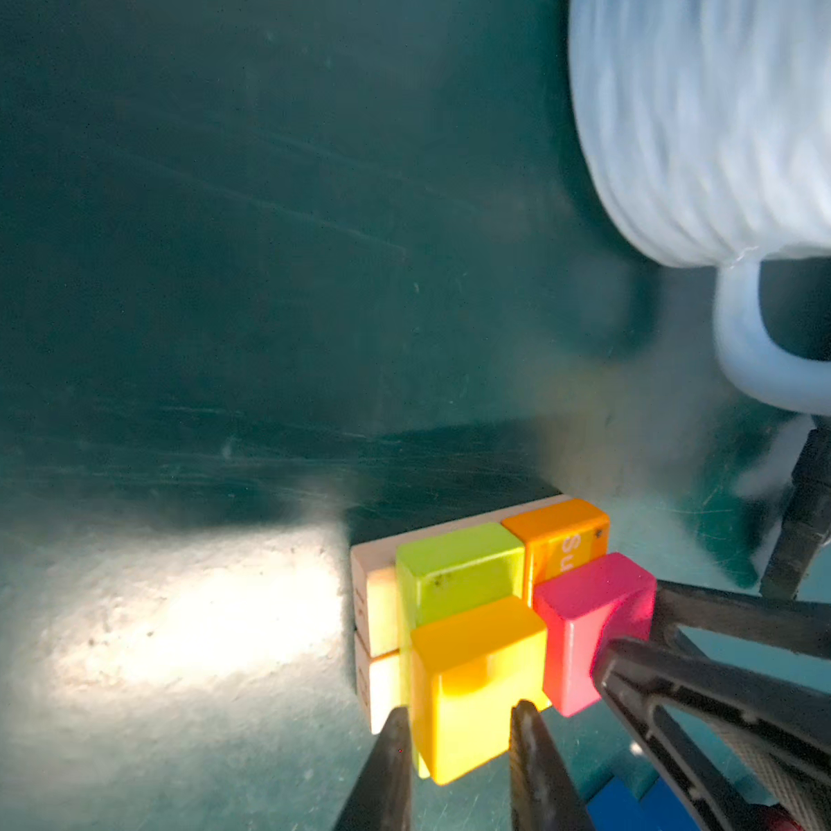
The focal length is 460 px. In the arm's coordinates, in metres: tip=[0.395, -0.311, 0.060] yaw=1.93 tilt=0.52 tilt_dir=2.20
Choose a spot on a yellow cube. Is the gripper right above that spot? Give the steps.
Yellow cube: at (480, 653)
Spot straight below the gripper: (439, 703)
Gap right in the image: about 0.010 m
Gap up in the image: about 0.007 m
Image right, in the arm's axes = (cos(yaw), sin(yaw)) = (cos(1.93), sin(1.93)) = (-0.352, 0.936)
Image up, in the arm's axes = (-sin(yaw), cos(yaw)) = (-0.936, -0.352)
Move = gap right * image right + gap up * image up = 0.010 * (-0.352, 0.936) + 0.007 * (-0.936, -0.352) = (-0.010, 0.007) m
New position = tip + move = (0.395, -0.311) + (-0.010, 0.007) = (0.385, -0.304) m
Length of the move = sqrt((-0.010)^2 + 0.007^2) = 0.012 m
Lined up (within 0.02 m)? 0.012 < 0.02, so yes
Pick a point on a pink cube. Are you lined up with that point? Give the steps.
Pink cube: at (595, 604)
Spot straight below the gripper: (439, 703)
Gap right in the image: about 0.045 m
Gap up in the image: about 0.007 m
Image right, in the arm's axes = (cos(yaw), sin(yaw)) = (cos(1.93), sin(1.93)) = (-0.352, 0.936)
Image up, in the arm's axes = (-sin(yaw), cos(yaw)) = (-0.936, -0.352)
Move = gap right * image right + gap up * image up = 0.045 * (-0.352, 0.936) + 0.007 * (-0.936, -0.352) = (-0.022, 0.040) m
New position = tip + move = (0.395, -0.311) + (-0.022, 0.040) = (0.373, -0.271) m
Length of the move = sqrt((-0.022)^2 + 0.040^2) = 0.046 m
Lined up (within 0.02 m)? 0.046 >= 0.02, so no
